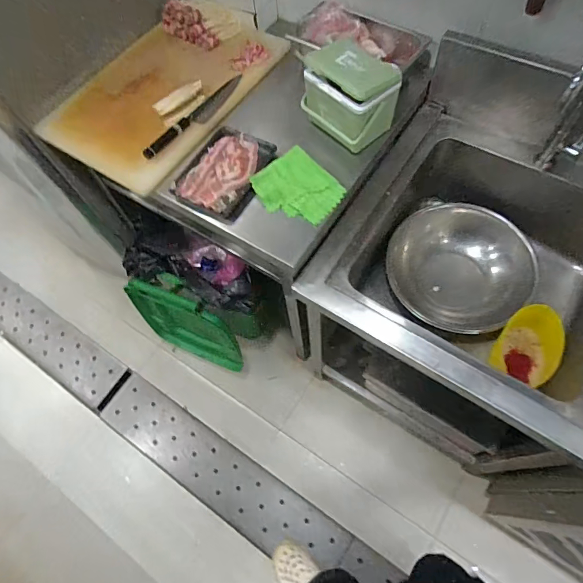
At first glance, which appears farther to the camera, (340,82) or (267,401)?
(267,401)

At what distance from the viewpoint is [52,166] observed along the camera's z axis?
45.61 inches

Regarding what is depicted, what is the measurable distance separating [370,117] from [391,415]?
0.899 meters

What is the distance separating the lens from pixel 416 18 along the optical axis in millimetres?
970

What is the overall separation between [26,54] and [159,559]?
4.857 ft

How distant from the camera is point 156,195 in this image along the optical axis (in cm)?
94.4

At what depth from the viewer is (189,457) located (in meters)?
1.433

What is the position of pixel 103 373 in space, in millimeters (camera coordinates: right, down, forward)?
(-730, 316, 1585)

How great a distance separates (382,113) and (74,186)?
928 millimetres

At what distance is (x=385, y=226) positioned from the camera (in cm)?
106.5

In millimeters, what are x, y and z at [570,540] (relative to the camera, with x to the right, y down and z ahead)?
(571, 509, 836)

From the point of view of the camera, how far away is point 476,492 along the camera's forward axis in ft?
4.159

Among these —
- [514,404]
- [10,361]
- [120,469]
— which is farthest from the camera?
[10,361]

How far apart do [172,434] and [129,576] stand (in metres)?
0.515

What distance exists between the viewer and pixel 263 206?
887 millimetres

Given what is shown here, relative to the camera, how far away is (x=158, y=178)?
0.941 m

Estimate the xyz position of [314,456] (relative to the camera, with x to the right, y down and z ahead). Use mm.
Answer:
(81, 590, 1460)

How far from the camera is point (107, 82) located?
1.106 meters

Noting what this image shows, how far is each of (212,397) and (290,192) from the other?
0.910 meters

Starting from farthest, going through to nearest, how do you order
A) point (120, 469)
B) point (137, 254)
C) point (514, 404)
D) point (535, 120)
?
1. point (120, 469)
2. point (137, 254)
3. point (535, 120)
4. point (514, 404)

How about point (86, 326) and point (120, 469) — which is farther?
point (86, 326)

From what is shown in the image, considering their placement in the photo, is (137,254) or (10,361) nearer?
(137,254)

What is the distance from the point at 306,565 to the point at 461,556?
47.2cm
